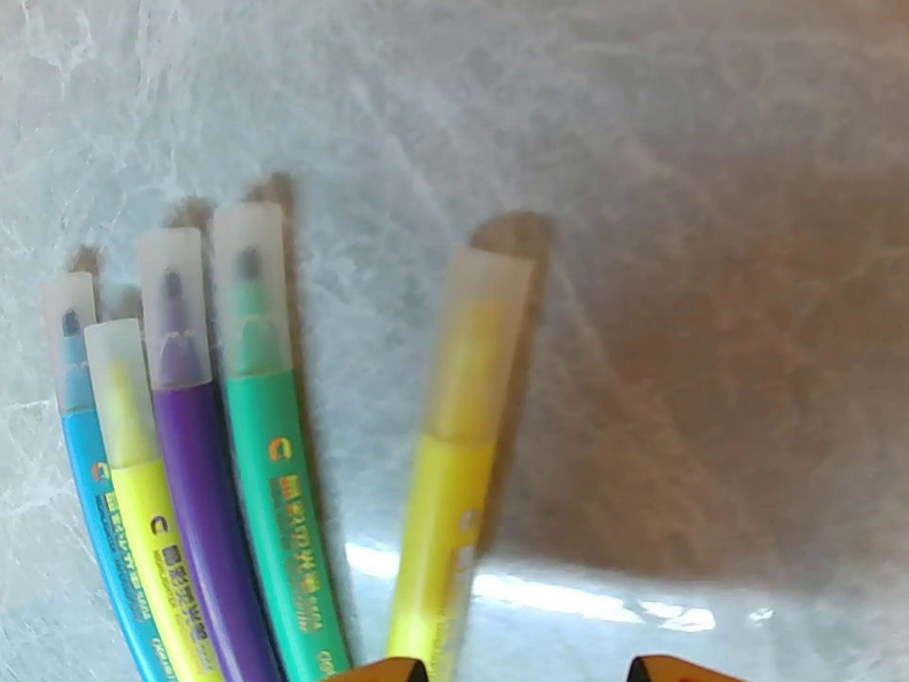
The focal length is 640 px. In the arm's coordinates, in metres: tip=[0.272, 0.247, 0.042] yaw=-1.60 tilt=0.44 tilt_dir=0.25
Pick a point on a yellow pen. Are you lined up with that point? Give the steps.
Yellow pen: at (486, 284)
Going straight down, the gripper lands at: (546, 573)
Offset right in the image ≈ -0.012 m
Offset up in the image ≈ 0.060 m
Image right, in the arm's axes = (cos(yaw), sin(yaw)) = (cos(-1.60), sin(-1.60)) = (-0.029, -1.000)
Image up, in the arm's axes = (-sin(yaw), cos(yaw)) = (1.000, -0.029)
Move = offset right × image right + offset up × image up = -0.012 × (-0.029, -1.000) + 0.060 × (1.000, -0.029) = (0.060, 0.010) m
New position = tip + move = (0.272, 0.247) + (0.060, 0.010) = (0.332, 0.257) m
Length of the move = √(0.060² + 0.010²) = 0.061 m
Lined up (within 0.02 m)? 0.061 ≥ 0.02, so no
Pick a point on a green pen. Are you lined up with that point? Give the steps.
Green pen: at (247, 233)
Going straight down, the gripper lands at: (546, 573)
Offset right in the image ≈ -0.065 m
Offset up in the image ≈ 0.073 m
Image right, in the arm's axes = (cos(yaw), sin(yaw)) = (cos(-1.60), sin(-1.60)) = (-0.029, -1.000)
Image up, in the arm's axes = (-sin(yaw), cos(yaw)) = (1.000, -0.029)
Move = offset right × image right + offset up × image up = -0.065 × (-0.029, -1.000) + 0.073 × (1.000, -0.029) = (0.075, 0.063) m
New position = tip + move = (0.272, 0.247) + (0.075, 0.063) = (0.347, 0.310) m
Length of the move = √(0.075² + 0.063²) = 0.098 m
Lined up (within 0.02 m)? 0.098 ≥ 0.02, so no
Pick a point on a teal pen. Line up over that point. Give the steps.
Teal pen: at (72, 293)
Going straight down, the gripper lands at: (546, 573)
Offset right in the image ≈ -0.126 m
Offset up in the image ≈ 0.063 m
Image right, in the arm's axes = (cos(yaw), sin(yaw)) = (cos(-1.60), sin(-1.60)) = (-0.029, -1.000)
Image up, in the arm's axes = (-sin(yaw), cos(yaw)) = (1.000, -0.029)
Move = offset right × image right + offset up × image up = -0.126 × (-0.029, -1.000) + 0.063 × (1.000, -0.029) = (0.067, 0.124) m
New position = tip + move = (0.272, 0.247) + (0.067, 0.124) = (0.339, 0.371) m
Length of the move = √(0.067² + 0.124²) = 0.141 m
Lined up already (within 0.02 m)? 0.141 ≥ 0.02, so no
